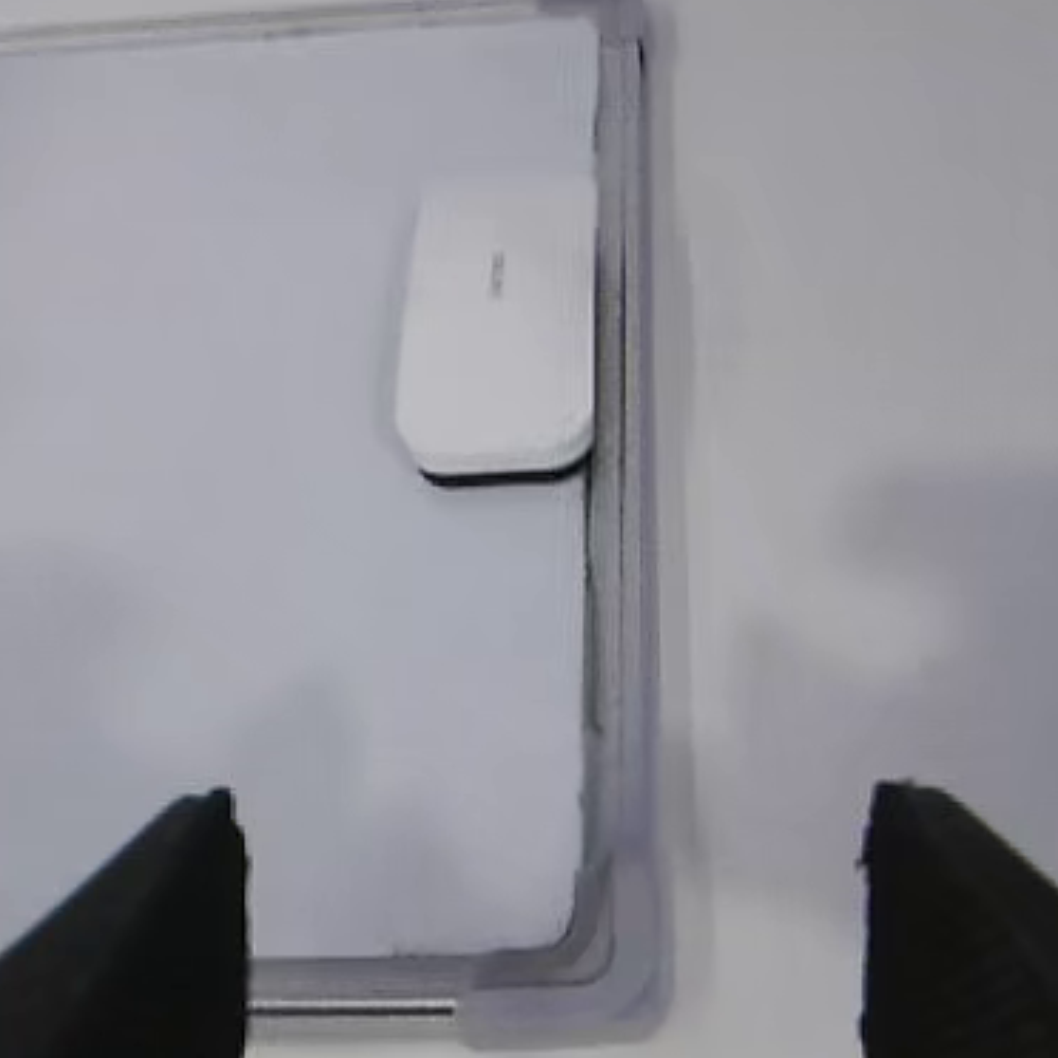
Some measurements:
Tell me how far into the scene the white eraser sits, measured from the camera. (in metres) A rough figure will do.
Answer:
0.43 metres
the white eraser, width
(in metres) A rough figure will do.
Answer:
0.06 metres
